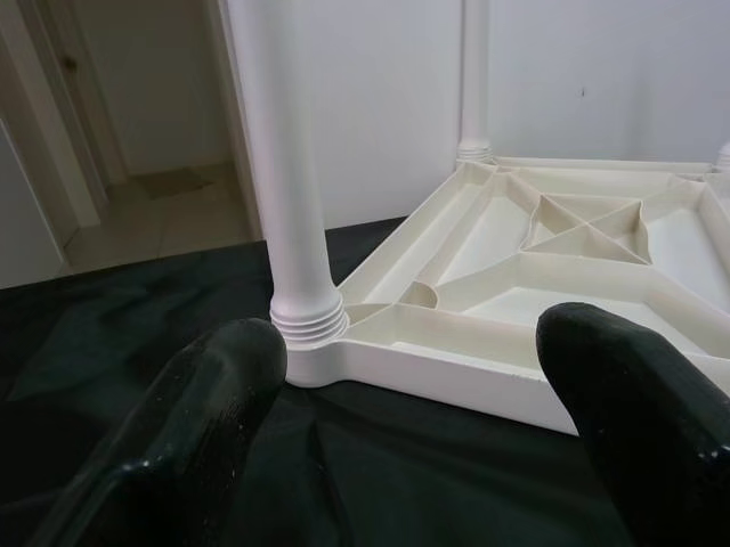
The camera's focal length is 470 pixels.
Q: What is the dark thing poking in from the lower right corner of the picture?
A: a black gripper finger
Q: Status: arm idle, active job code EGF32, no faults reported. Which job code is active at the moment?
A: The active job code is EGF32.
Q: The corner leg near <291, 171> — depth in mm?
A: 267 millimetres, roughly.
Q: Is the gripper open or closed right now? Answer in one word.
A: Open
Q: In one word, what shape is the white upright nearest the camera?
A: Cylindrical
